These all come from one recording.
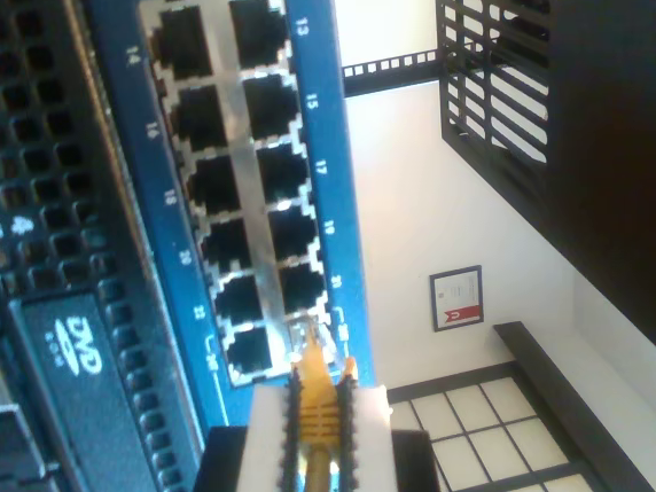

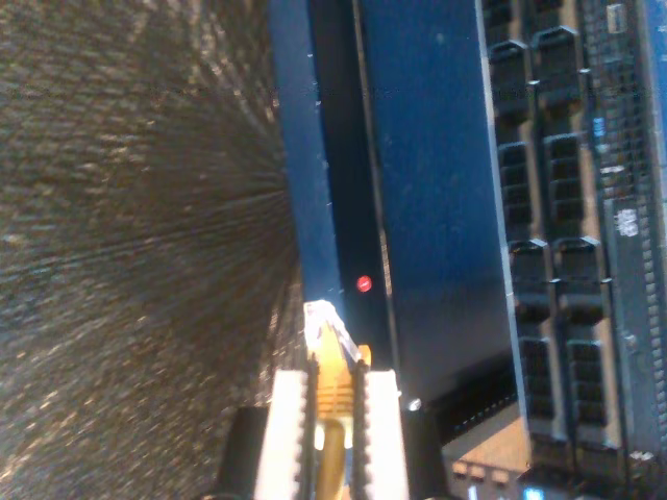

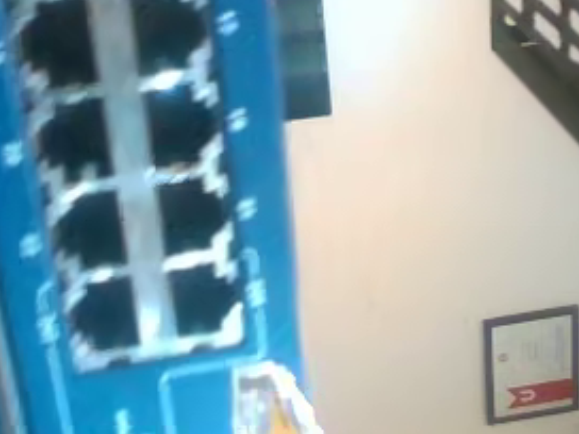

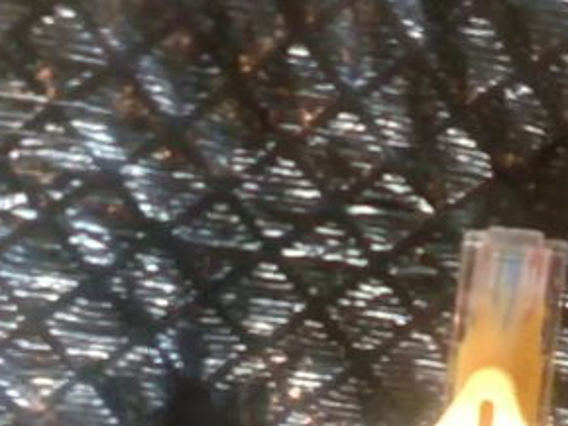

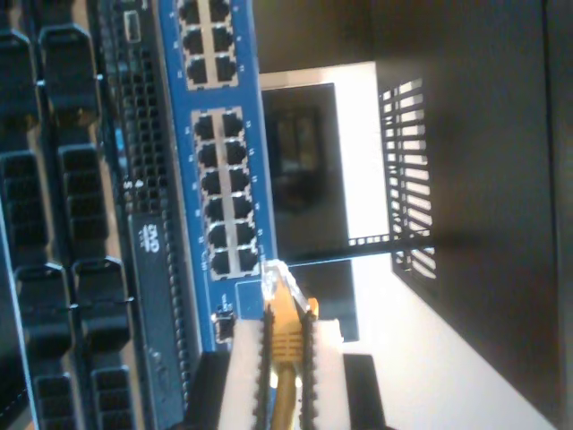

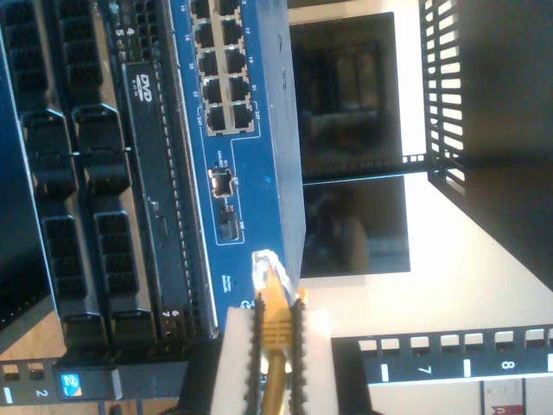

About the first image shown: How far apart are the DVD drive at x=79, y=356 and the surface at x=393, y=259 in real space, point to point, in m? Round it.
roughly 3.3 m
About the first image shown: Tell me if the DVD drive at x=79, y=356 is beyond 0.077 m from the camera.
Yep.
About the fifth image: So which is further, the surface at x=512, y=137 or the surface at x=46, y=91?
The surface at x=512, y=137 is further.
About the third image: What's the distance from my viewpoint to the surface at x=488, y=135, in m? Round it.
It's about 3.2 m away.
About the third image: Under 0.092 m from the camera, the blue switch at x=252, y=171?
Nope.
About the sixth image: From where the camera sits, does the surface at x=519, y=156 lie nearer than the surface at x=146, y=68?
Nope.
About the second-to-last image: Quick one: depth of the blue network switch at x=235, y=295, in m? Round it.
Maybe 0.3 m.
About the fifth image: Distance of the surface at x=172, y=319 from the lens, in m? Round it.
It's about 0.3 m away.
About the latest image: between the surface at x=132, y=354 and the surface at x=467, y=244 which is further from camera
The surface at x=467, y=244 sits farther back.
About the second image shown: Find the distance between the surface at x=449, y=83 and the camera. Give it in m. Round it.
About 0.6 m.
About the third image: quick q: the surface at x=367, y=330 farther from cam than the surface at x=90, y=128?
Yep.
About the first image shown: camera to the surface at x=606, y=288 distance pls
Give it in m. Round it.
Roughly 0.4 m.
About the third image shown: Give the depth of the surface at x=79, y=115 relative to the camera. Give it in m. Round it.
0.2 m, roughly.
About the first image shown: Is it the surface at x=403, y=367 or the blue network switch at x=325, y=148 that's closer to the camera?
Closer: the blue network switch at x=325, y=148
